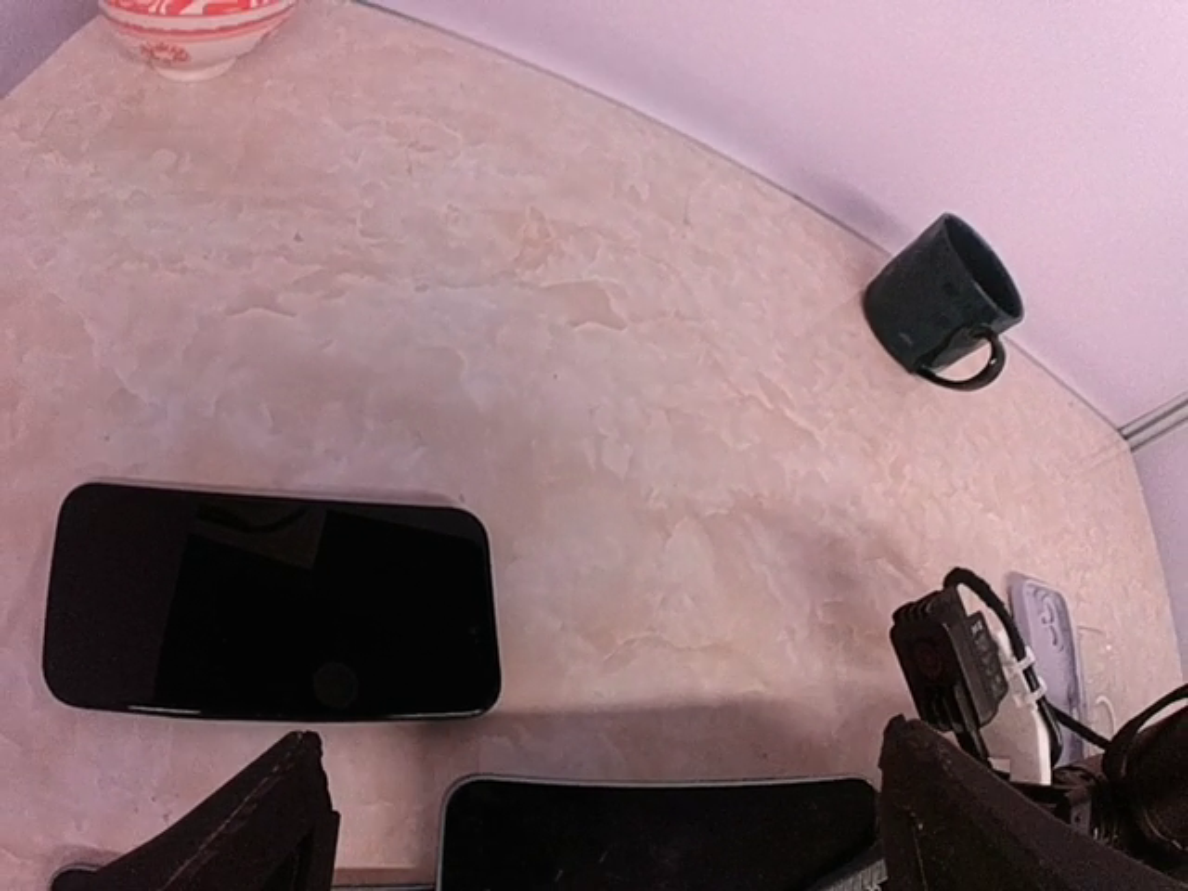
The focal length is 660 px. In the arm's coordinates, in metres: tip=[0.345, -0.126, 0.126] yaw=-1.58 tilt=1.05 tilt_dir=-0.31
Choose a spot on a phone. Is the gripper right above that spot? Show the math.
Phone: at (199, 604)
Where the gripper would land: (432, 776)
Error right in the picture ≈ -0.078 m
Error up in the picture ≈ 0.042 m
Picture right, in the arm's axes = (cos(yaw), sin(yaw)) = (cos(-1.58), sin(-1.58)) = (-0.009, -1.000)
Picture up, in the arm's axes = (-sin(yaw), cos(yaw)) = (1.000, -0.009)
Move = error right × picture right + error up × picture up = -0.078 × (-0.009, -1.000) + 0.042 × (1.000, -0.009) = (0.043, 0.078) m
Target = tip + move = (0.345, -0.126) + (0.043, 0.078) = (0.388, -0.048) m
Length of the move = √(0.043² + 0.078²) = 0.089 m
Lined up (within 0.02 m)? 0.089 ≥ 0.02, so no
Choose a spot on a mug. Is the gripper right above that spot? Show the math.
Mug: at (942, 301)
Where the gripper would land: (432, 776)
Error right in the picture ≈ 0.275 m
Error up in the picture ≈ 0.259 m
Picture right, in the arm's axes = (cos(yaw), sin(yaw)) = (cos(-1.58), sin(-1.58)) = (-0.009, -1.000)
Picture up, in the arm's axes = (-sin(yaw), cos(yaw)) = (1.000, -0.009)
Move = error right × picture right + error up × picture up = 0.275 × (-0.009, -1.000) + 0.259 × (1.000, -0.009) = (0.257, -0.277) m
Target = tip + move = (0.345, -0.126) + (0.257, -0.277) = (0.602, -0.403) m
Length of the move = √(0.257² + (-0.277)²) = 0.378 m
Lined up (within 0.02 m)? 0.378 ≥ 0.02, so no
